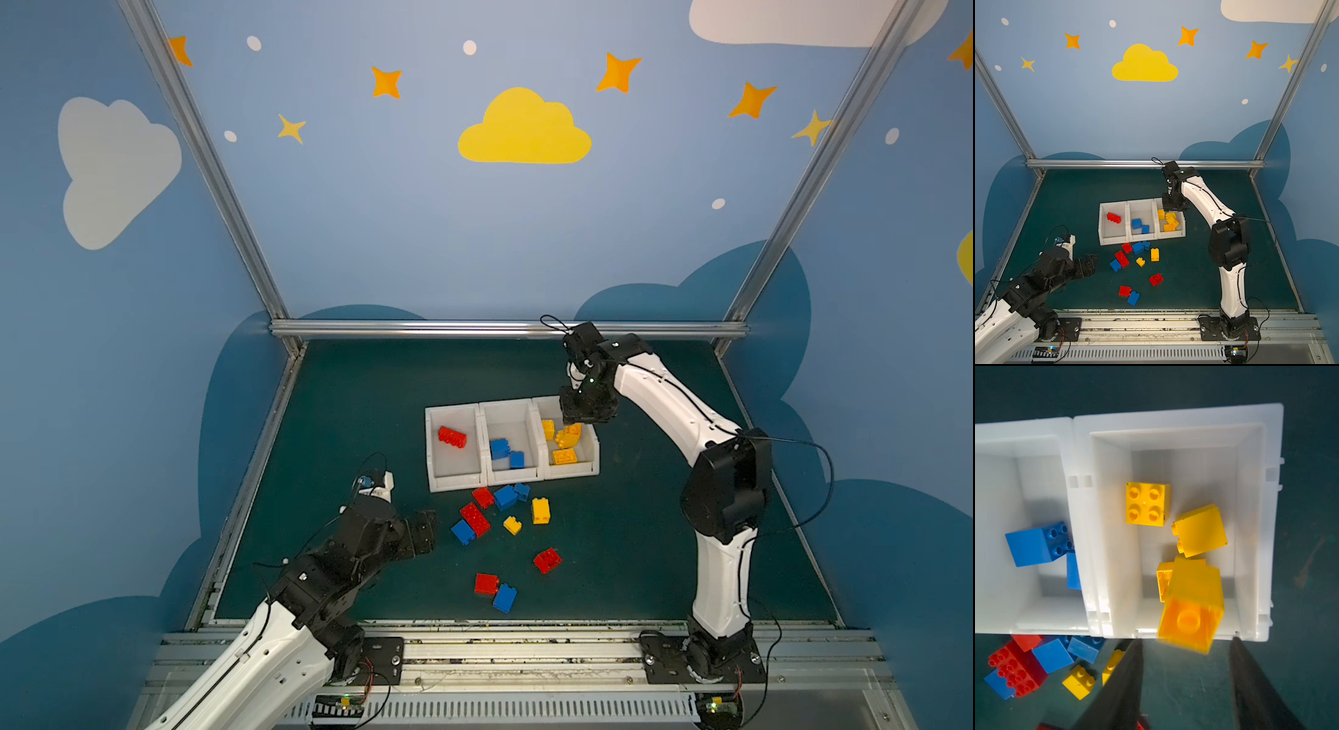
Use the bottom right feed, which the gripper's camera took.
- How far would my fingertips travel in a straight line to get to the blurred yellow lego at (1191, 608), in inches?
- 1.9 inches
